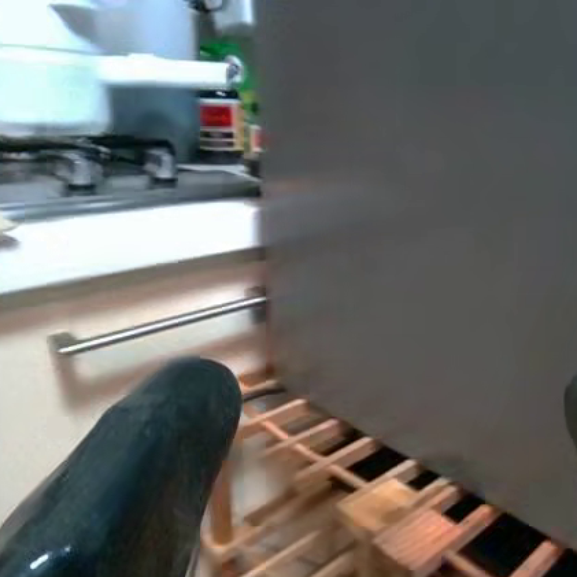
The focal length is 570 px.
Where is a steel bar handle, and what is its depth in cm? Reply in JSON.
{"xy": [66, 343], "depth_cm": 45.0}
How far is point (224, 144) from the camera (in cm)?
82.9
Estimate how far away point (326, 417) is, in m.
0.537
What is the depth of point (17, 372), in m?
0.435
